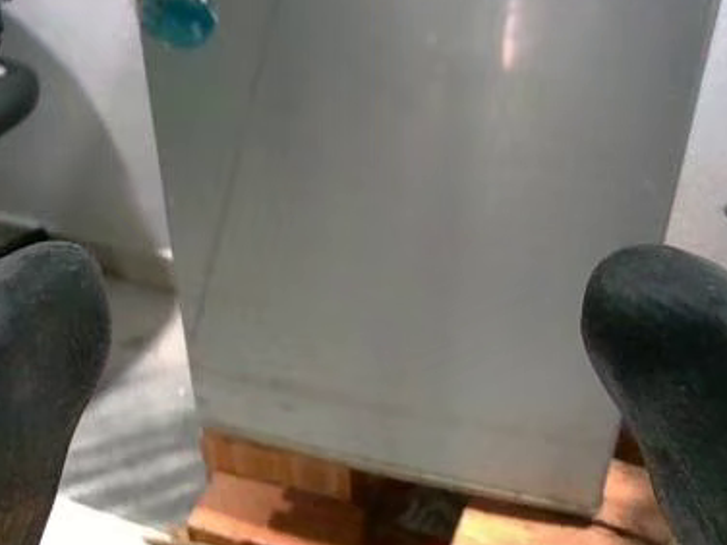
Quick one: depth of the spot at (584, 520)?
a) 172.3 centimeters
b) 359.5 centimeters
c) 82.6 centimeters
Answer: c
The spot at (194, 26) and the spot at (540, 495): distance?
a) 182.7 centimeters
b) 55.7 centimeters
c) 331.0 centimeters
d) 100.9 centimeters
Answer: b
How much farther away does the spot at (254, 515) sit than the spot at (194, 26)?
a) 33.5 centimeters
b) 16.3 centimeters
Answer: a
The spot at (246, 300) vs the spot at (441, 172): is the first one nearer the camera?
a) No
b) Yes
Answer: a
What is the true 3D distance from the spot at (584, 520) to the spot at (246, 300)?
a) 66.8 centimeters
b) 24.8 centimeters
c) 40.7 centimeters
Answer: c
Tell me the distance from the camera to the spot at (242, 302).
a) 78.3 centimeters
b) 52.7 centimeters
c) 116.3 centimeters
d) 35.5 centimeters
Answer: a
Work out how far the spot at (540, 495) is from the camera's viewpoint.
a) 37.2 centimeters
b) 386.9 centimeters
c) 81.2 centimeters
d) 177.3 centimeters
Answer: c
